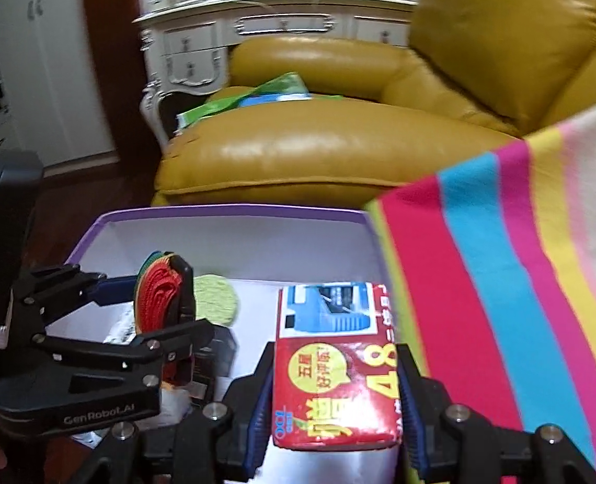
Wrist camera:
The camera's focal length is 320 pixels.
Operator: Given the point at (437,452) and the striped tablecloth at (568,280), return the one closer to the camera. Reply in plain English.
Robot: Looking at the point at (437,452) and the striped tablecloth at (568,280), what sits nearer the lens is the point at (437,452).
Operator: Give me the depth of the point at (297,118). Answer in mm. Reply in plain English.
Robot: Along the camera's viewing axis, the point at (297,118) is 350 millimeters out.
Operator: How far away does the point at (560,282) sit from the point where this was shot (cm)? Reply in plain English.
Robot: The point at (560,282) sits 23.1 centimeters from the camera.
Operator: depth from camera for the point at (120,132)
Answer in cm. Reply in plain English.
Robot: The distance from the camera to the point at (120,132) is 135.2 centimeters.
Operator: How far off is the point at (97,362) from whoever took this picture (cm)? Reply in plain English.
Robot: The estimated depth of the point at (97,362) from the camera is 11.3 centimeters.
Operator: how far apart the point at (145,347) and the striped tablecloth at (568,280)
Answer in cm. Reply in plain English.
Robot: Measured in 3D, the distance from the point at (145,347) to the striped tablecloth at (568,280) is 34.9 centimeters.
